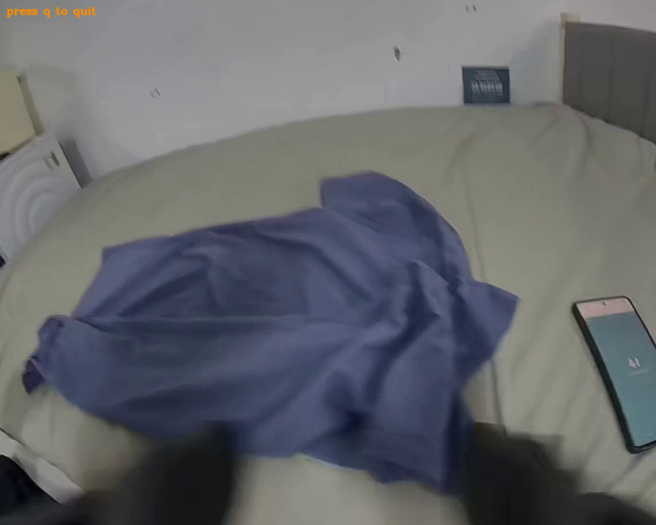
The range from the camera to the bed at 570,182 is 42.3cm.
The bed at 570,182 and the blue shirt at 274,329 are 50.5cm apart.
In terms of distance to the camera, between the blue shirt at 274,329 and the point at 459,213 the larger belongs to the point at 459,213.
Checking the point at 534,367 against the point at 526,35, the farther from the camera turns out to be the point at 526,35.
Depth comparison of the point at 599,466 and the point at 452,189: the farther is the point at 452,189.
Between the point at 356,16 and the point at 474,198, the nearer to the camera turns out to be the point at 474,198.
